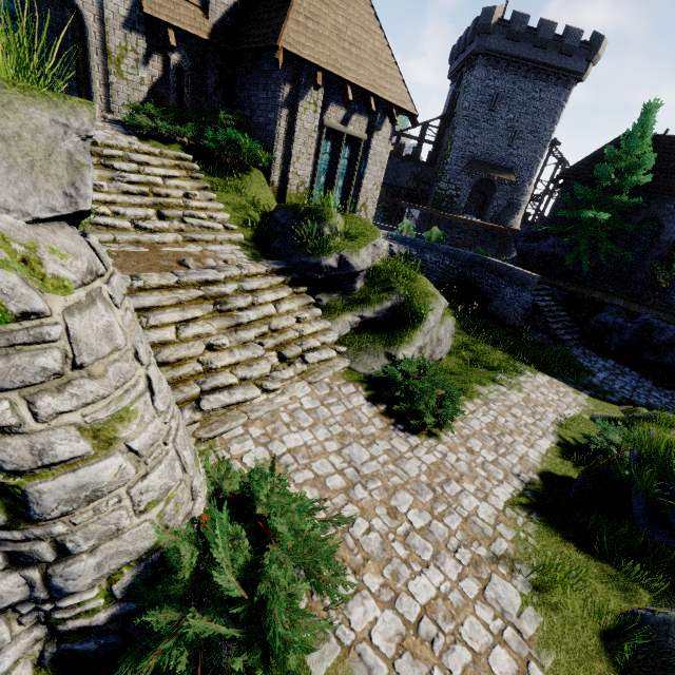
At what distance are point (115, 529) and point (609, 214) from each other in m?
24.5

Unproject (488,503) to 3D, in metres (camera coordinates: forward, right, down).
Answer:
(5.84, 2.62, 2.87)

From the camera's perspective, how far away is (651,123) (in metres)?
17.7

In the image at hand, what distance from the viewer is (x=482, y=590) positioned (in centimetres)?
440

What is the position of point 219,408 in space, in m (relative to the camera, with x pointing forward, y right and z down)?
(5.60, -1.95, 1.18)

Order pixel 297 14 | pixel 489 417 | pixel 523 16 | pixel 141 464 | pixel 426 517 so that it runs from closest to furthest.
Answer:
pixel 141 464 → pixel 426 517 → pixel 489 417 → pixel 297 14 → pixel 523 16

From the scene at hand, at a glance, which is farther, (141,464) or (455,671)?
(455,671)

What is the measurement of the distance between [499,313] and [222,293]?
50.5 ft

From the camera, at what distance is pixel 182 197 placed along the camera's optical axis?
28.9 ft

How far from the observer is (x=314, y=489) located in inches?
201

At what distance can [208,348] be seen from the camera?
6.23m

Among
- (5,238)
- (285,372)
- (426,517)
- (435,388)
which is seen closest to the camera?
(5,238)

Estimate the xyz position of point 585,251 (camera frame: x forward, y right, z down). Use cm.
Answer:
(2008, 1478, -511)

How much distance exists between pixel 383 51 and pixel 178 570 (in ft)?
55.8

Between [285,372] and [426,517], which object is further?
[285,372]

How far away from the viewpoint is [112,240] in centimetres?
684

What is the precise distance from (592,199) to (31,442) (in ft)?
86.2

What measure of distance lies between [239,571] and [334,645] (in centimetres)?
146

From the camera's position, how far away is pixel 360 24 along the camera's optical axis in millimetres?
12336

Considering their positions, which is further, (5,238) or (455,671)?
(455,671)

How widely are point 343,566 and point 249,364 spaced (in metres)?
3.71

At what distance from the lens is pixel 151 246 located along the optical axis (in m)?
7.29

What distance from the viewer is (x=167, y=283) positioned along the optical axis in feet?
20.5
